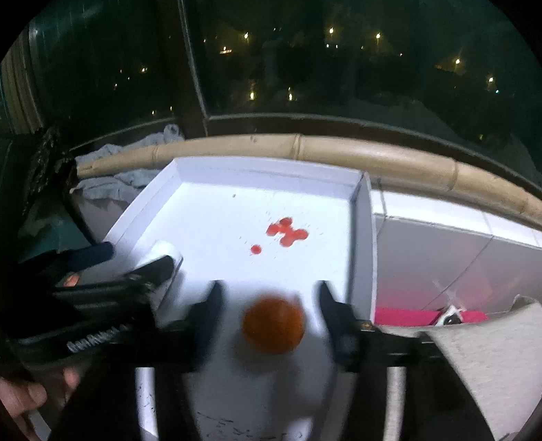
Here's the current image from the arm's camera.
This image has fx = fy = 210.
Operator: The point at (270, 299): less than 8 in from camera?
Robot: yes
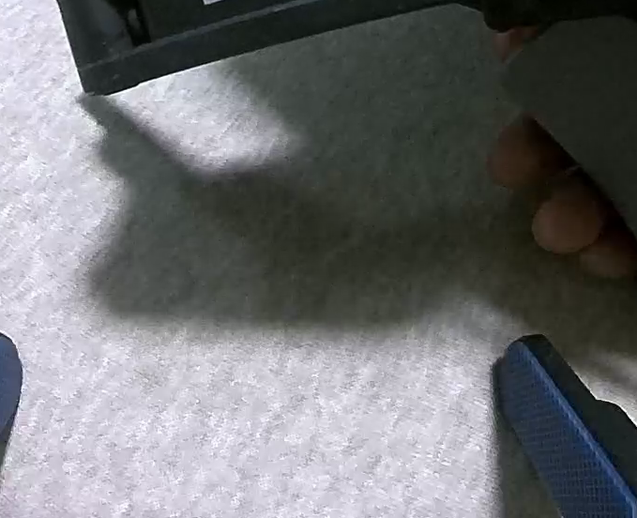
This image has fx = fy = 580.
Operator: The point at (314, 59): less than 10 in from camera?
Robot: yes
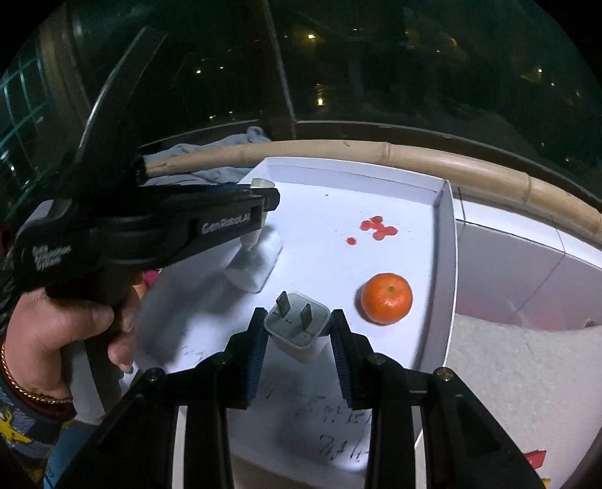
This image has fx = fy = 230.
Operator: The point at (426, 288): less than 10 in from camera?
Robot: yes
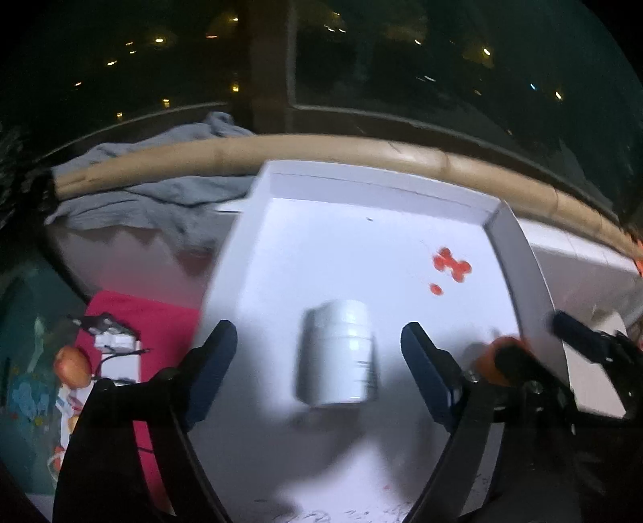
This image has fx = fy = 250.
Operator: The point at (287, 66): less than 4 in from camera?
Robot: no
